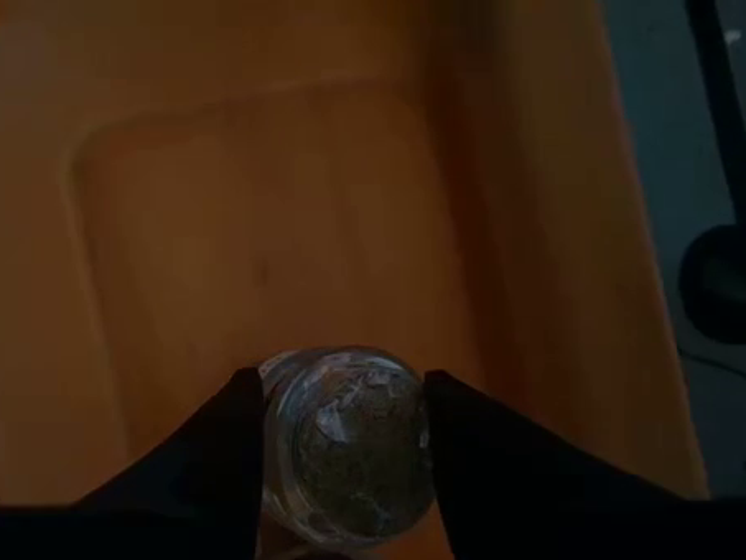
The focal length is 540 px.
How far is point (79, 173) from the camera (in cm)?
15.3
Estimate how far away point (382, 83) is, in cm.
16.1
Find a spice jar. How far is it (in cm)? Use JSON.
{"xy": [348, 491], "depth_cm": 9.6}
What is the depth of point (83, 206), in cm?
15.3
